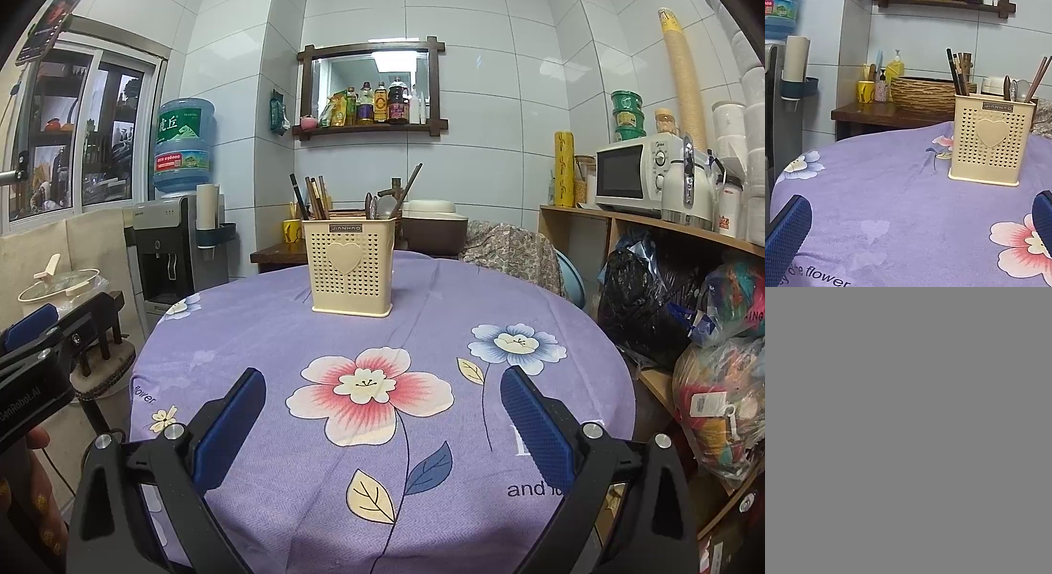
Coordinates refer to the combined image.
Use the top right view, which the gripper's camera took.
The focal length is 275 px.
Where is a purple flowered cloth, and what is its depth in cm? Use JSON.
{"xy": [922, 246], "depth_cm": 28.9}
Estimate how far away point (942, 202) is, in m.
0.401
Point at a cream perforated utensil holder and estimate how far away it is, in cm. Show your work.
Position in the image: (991, 139)
Edge pixels: (954, 135), (1025, 144)
Size in the image = √((1025 - 954)² + (144 - 135)²) = 72 px
True size ≈ 12.9 cm
Distance = focal length × true size / size in the image = 275 × 12.9 / 72 = 49.3 cm
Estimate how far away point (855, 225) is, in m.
0.317
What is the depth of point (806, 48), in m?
0.911
